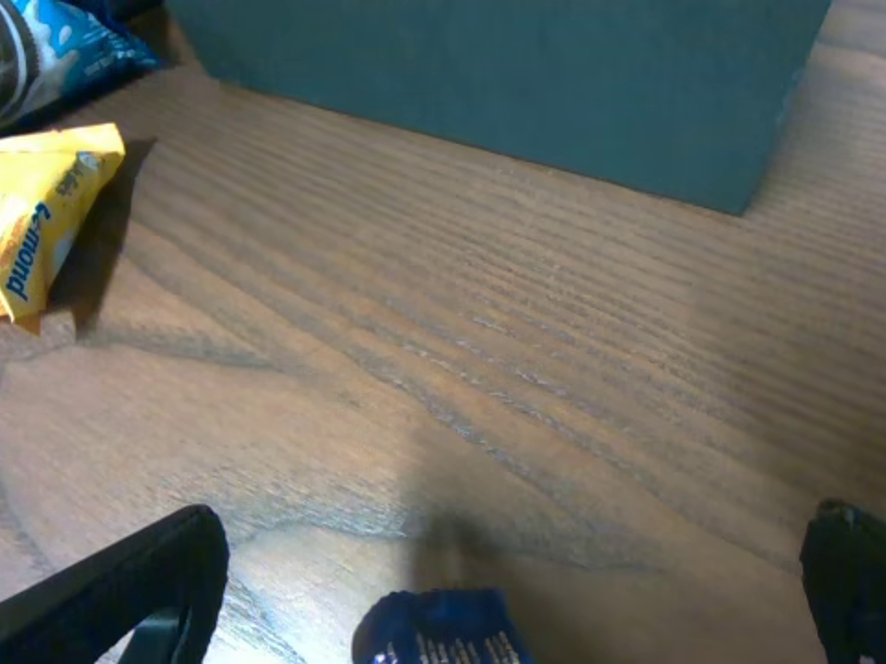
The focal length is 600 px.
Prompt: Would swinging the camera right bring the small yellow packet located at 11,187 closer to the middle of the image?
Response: no

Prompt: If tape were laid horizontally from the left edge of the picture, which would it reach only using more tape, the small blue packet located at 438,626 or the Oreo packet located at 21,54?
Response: the small blue packet

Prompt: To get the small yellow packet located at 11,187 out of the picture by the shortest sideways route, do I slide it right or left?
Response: left

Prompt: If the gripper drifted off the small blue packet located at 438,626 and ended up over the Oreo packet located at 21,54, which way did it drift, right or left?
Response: left

